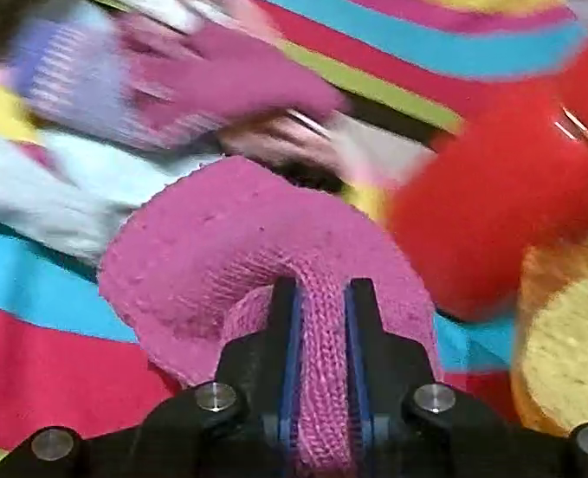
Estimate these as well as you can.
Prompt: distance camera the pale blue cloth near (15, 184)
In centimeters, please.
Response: 25.1 cm from the camera.

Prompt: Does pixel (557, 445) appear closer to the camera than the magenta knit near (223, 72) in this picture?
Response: yes

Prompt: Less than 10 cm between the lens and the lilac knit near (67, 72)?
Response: no

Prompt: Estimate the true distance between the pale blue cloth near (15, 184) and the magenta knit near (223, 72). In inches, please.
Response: approx 5.5 in

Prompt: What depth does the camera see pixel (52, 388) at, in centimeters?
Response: Depth: 22.9 cm.

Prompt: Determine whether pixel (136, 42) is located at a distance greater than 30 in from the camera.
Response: no

